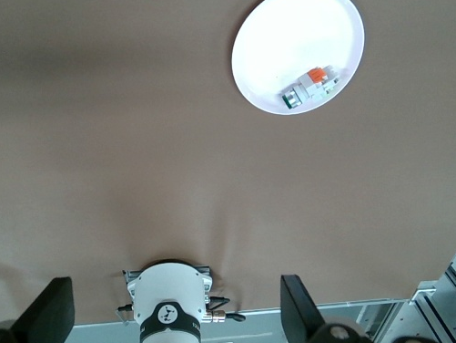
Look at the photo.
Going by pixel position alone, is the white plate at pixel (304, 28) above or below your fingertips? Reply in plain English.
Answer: The white plate at pixel (304, 28) appears above the fingertips in the picture.
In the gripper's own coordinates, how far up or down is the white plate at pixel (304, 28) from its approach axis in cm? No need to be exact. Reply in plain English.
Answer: It's 19 cm up.
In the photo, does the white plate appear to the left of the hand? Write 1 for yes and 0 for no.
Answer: 0
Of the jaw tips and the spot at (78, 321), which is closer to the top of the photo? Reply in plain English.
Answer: The jaw tips are nearer the top of the photo than the spot at (78, 321).
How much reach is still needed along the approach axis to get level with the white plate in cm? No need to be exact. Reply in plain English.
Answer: Roughly 34 cm.
